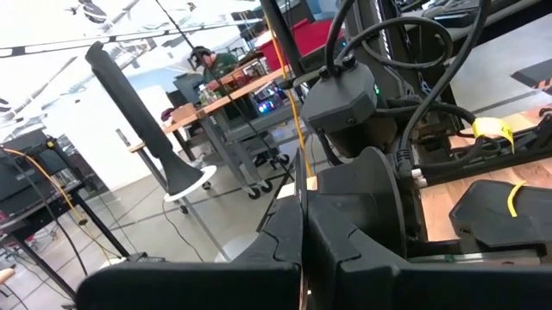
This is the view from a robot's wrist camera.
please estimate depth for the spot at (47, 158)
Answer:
around 2.10 m
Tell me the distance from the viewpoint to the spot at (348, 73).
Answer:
around 0.23 m
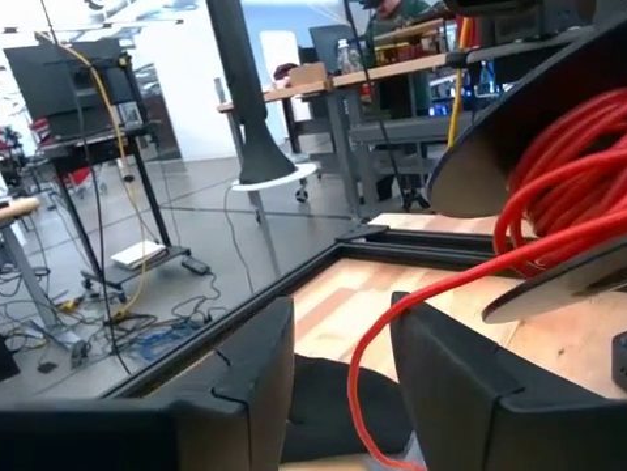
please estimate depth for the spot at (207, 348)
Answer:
around 0.46 m
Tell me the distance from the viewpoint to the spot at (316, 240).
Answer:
around 2.93 m
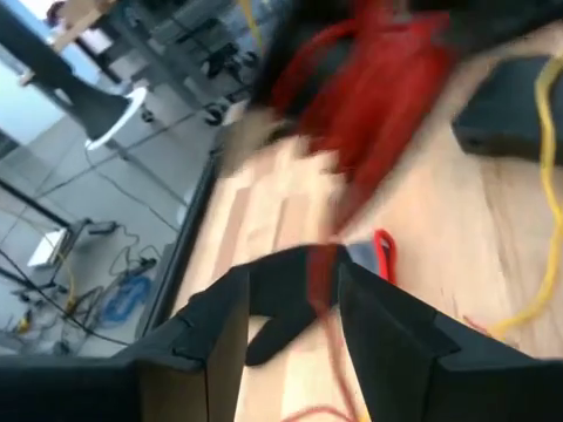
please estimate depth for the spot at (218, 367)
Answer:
around 0.06 m
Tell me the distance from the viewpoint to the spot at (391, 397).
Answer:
around 0.07 m
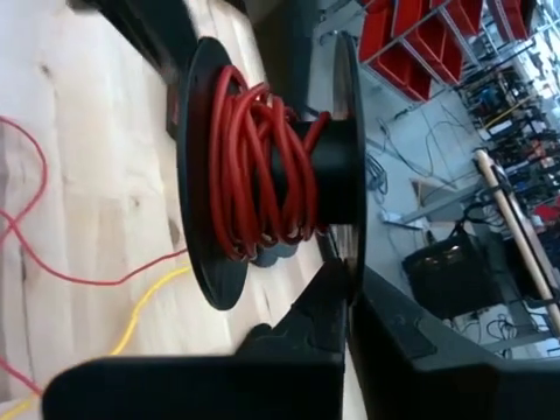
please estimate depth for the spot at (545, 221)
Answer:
around 2.74 m
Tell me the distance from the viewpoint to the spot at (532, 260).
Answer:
around 1.88 m
